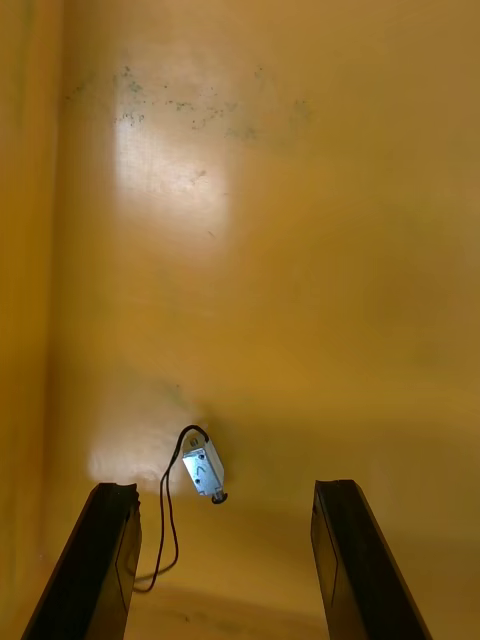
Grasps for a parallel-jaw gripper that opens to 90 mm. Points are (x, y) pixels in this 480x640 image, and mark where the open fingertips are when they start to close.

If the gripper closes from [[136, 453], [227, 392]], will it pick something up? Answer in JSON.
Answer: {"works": false, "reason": "slips"}

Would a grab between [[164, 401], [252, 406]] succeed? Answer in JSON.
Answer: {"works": false, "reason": "misses"}

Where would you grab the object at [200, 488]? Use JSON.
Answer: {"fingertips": [[170, 475], [244, 448]]}

